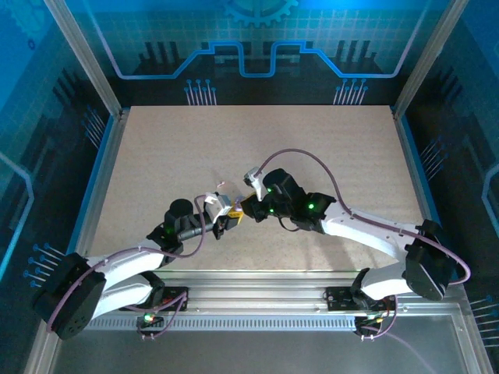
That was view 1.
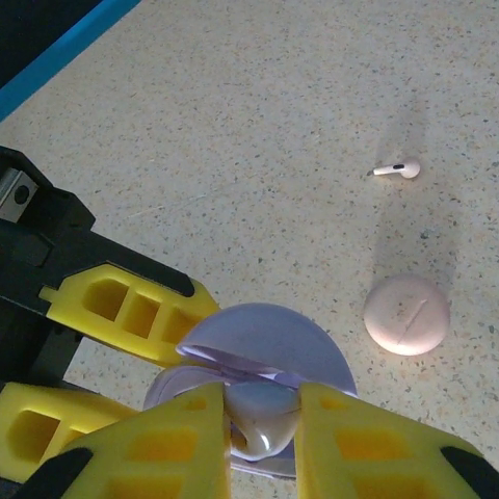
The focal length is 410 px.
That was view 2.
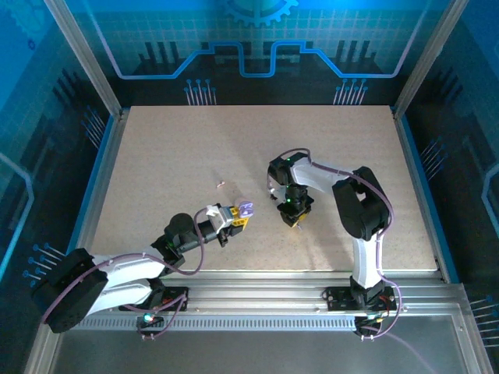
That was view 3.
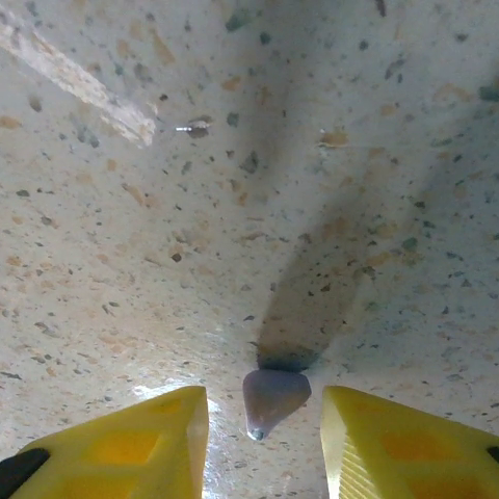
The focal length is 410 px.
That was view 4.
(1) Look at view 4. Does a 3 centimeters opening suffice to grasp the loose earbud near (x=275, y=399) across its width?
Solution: Yes.
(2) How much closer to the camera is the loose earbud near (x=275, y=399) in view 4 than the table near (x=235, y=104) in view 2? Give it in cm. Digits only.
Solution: 29.0
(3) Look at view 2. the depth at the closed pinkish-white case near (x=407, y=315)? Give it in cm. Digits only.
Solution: 23.6
